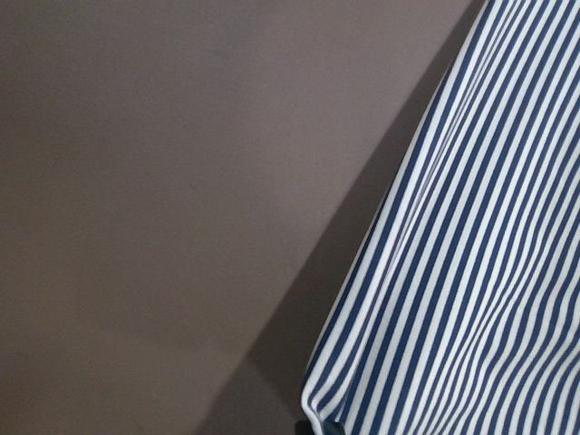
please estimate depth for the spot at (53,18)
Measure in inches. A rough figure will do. 8
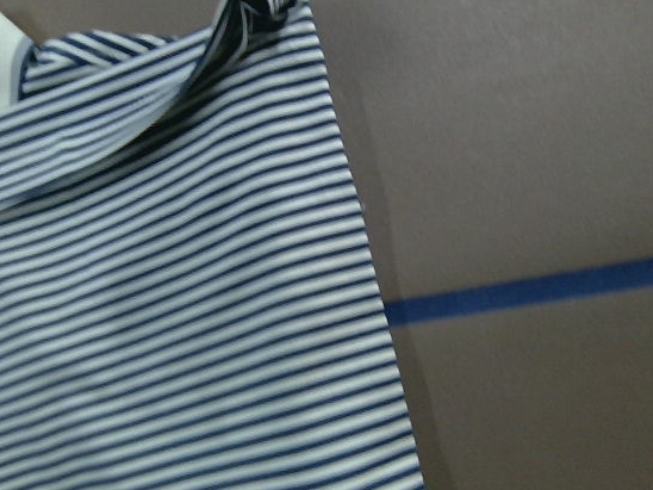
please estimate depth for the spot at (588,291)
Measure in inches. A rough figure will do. 8
